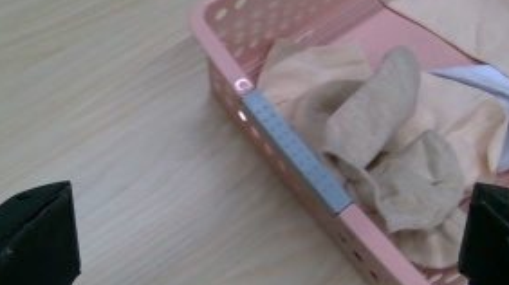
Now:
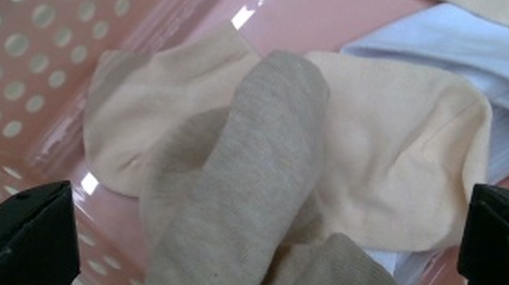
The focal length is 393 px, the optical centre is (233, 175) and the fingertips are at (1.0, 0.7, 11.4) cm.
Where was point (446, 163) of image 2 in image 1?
[478, 145]
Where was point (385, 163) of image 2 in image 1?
[443, 132]
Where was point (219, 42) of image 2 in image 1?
[349, 51]
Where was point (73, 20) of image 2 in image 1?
[280, 11]
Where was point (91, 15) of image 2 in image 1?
[288, 12]
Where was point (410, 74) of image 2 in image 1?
[464, 89]
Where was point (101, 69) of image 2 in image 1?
[277, 46]
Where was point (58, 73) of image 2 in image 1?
[257, 38]
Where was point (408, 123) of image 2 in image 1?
[459, 113]
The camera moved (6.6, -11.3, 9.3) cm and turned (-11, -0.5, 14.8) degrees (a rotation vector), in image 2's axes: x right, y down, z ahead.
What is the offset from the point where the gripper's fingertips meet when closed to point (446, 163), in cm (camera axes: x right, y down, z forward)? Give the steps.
In image 1: (478, 145)
Lens distortion: small
With the camera's turn undone = (478, 145) rotated by (11, 0.5, -14.8) degrees = (469, 1)
Disparity in y = 1 - 163 = -162 px
Pixels from centre = 1 - 175 = -174 px
Depth = (focal length * move down - pixels from centre * move ahead) / disparity = (393 * (-11.3) - (-174) * 9.3) / (-162) = (-4440.9 - (-1618.2)) / (-162) = -2822.7 / (-162) = 17.4 cm
Right of the camera = (x - centre x) * depth / focal length = (446 - 233) * 17.4 / 393 = 9.4 cm
Down from the camera = (y - centre y) * depth / focal length = (163 - 175) * 17.4 / 393 = -0.5 cm
Offset = (right, down, depth) - fingertips = (9.4, -0.5, 17.4) - (1.0, 0.7, 11.4) = (8.4, -1.2, 6.0) cm
Between the fingers? no
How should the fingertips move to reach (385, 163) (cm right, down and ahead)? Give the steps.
In image 1: (443, 132)
Lens distortion: small
With the camera's turn undone = (443, 132) rotated by (11, 0.5, -14.8) degrees = (430, -4)
Disparity in y = -4 - 163 = -167 px
Pixels from centre = -4 - 175 = -179 px
Depth = (focal length * move down - pixels from centre * move ahead) / disparity = (393 * (-11.3) - (-179) * 9.3) / (-167) = (-4440.9 - (-1664.7)) / (-167) = -2776.2 / (-167) = 16.6 cm
Right of the camera = (x - centre x) * depth / focal length = (385 - 233) * 16.6 / 393 = 6.4 cm
Down from the camera = (y - centre y) * depth / focal length = (163 - 175) * 16.6 / 393 = -0.5 cm
Offset = (right, down, depth) - fingertips = (6.4, -0.5, 16.6) - (1.0, 0.7, 11.4) = (5.4, -1.2, 5.2) cm
Between the fingers? no
